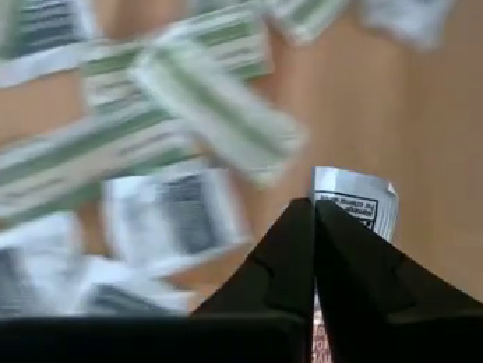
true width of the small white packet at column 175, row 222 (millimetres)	60
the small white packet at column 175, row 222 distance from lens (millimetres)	203
